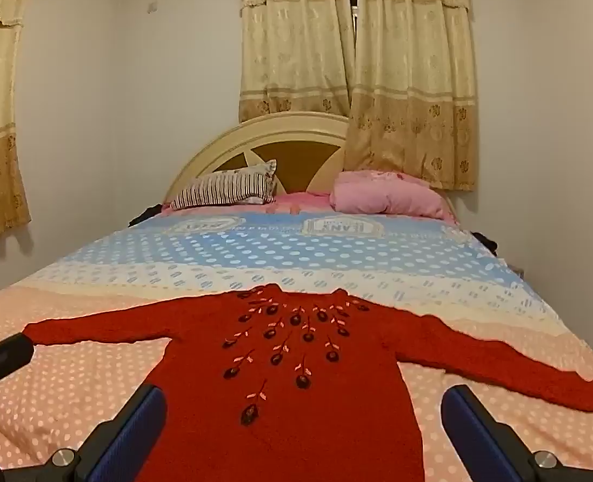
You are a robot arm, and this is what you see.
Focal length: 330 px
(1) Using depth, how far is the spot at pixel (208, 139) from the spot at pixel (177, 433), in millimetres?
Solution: around 2156 mm
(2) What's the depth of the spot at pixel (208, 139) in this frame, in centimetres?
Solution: around 219.7 cm
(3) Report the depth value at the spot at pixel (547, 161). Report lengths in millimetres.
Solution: around 1672 mm
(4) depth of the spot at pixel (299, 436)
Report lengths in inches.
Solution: around 12.2 in
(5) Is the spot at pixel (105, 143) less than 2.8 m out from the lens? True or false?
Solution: true
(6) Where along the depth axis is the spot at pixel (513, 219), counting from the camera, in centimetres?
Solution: around 190.6 cm
